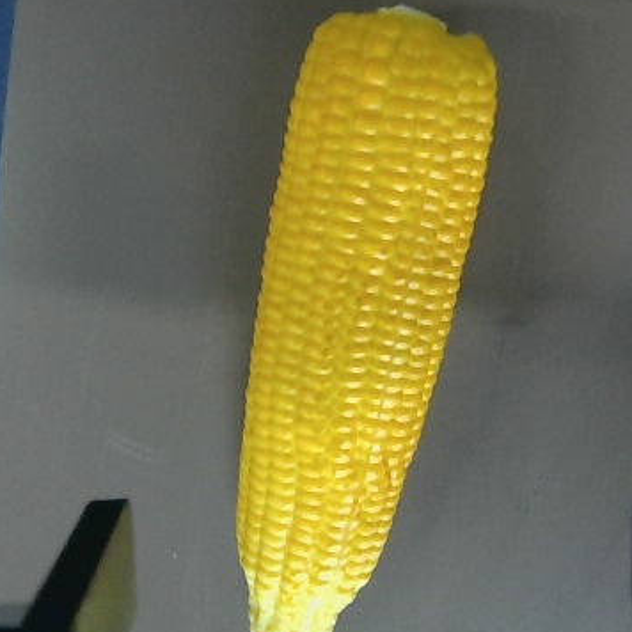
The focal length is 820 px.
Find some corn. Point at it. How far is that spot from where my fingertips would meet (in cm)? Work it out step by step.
Where the fingertips would meet: at (375, 515), depth ≈ 16.0 cm
Corn: at (370, 363), depth ≈ 19.7 cm
Forward = object depth - fingertip depth = 19.7 - 16.0 = 3.7 cm
Right of the fingertips ≈ 0.1 cm
Down from the fingertips ≈ -2.3 cm
Total distance = √(forward² + right² + down²) = √(3.7² + 0.1² + (-2.3)²) = 4.4 cm
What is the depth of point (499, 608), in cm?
24.3
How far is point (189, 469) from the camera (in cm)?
24.8
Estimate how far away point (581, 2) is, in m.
0.22
